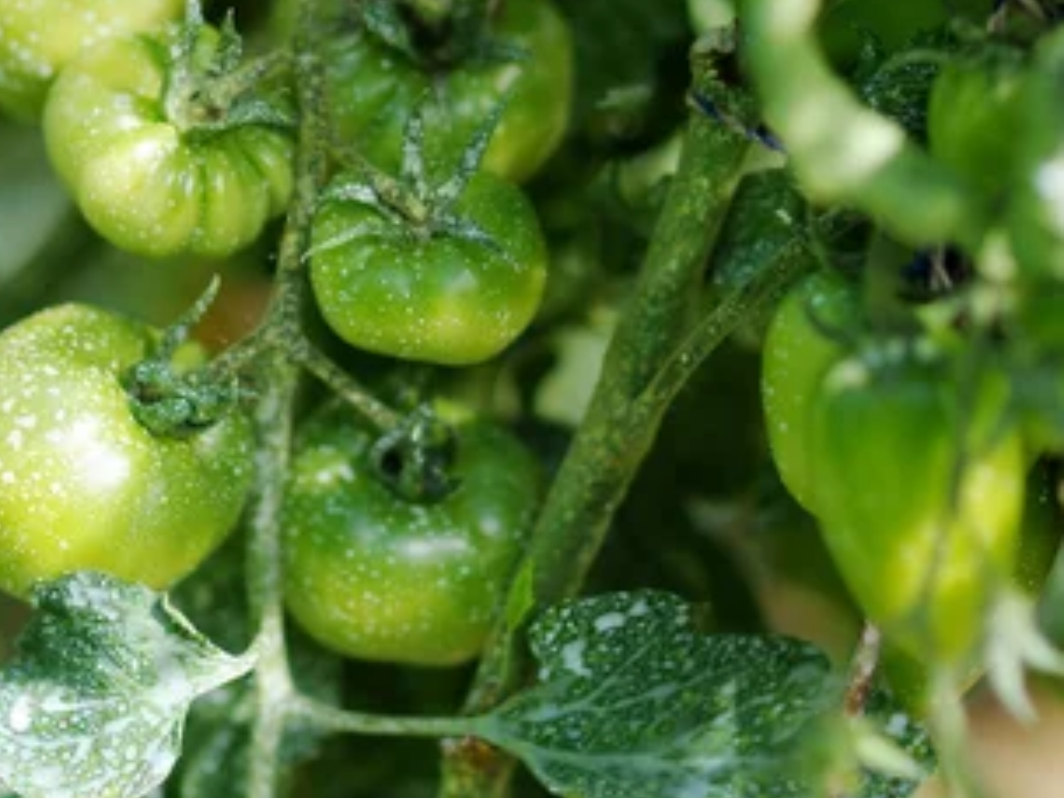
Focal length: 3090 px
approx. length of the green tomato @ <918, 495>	5.4 cm
